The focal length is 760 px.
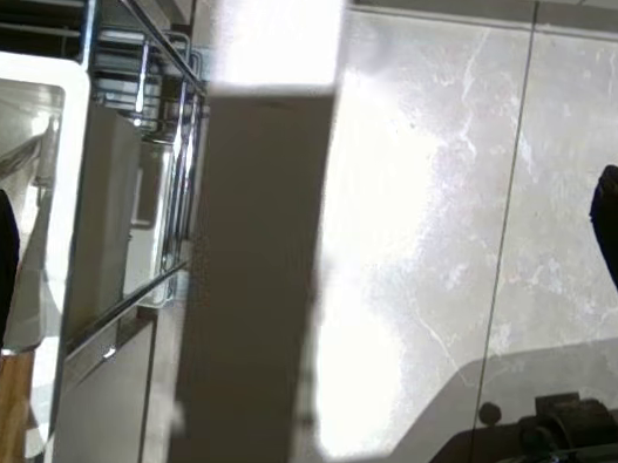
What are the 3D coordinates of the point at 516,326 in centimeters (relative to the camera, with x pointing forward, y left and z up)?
(89.2, -23.3, -10.9)

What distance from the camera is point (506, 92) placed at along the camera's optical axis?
881 mm

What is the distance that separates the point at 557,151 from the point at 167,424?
55.2cm

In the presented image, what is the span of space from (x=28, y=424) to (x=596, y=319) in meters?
0.73

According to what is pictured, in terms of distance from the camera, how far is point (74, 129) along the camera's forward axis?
313 millimetres

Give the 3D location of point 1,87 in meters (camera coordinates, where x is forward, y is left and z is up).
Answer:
(0.315, 0.130, 0.061)

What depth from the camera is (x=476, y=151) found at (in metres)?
0.88

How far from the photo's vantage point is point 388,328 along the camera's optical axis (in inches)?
34.86

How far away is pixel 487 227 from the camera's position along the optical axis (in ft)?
2.90

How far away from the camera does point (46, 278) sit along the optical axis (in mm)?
309

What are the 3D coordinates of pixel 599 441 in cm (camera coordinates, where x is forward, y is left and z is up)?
(76.2, -28.0, -20.5)

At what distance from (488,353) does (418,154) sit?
0.794 ft

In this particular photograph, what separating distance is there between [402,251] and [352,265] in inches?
2.33

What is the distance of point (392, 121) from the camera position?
0.87m

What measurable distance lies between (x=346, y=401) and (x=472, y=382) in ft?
0.48

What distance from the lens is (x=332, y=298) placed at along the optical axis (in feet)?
2.88

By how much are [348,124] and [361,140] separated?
22 millimetres

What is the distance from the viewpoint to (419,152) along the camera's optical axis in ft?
2.87
